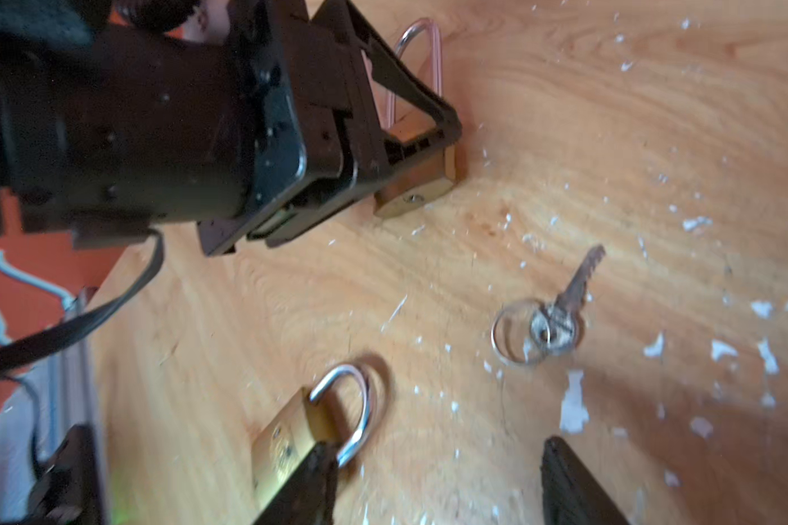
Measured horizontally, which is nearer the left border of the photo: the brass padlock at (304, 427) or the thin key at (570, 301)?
the brass padlock
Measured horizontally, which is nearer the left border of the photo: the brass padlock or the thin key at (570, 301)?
the brass padlock
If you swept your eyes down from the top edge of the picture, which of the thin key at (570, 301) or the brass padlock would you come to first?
the thin key
